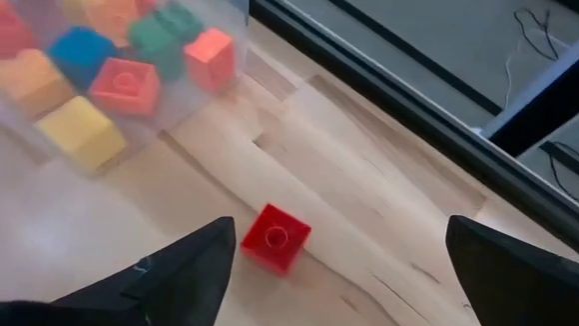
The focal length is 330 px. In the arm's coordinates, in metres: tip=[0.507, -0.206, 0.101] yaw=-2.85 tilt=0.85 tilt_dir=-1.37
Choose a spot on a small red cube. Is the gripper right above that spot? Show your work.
Small red cube: at (275, 237)
Spot straight below the gripper: (317, 287)
Error right in the image ~ -0.027 m
Error up in the image ~ 0.024 m
Image right, in the arm's axes = (cos(yaw), sin(yaw)) = (cos(-2.85), sin(-2.85)) = (-0.958, -0.287)
Image up, in the arm's axes = (-sin(yaw), cos(yaw)) = (0.287, -0.958)
Move = error right * image right + error up * image up = -0.027 * (-0.958, -0.287) + 0.024 * (0.287, -0.958) = (0.033, -0.015) m
Goal = tip + move = (0.507, -0.206) + (0.033, -0.015) = (0.540, -0.221) m
Length of the move = sqrt(0.033**2 + (-0.015)**2) = 0.036 m
Lined up (within 0.02 m)? 0.036 >= 0.02, so no
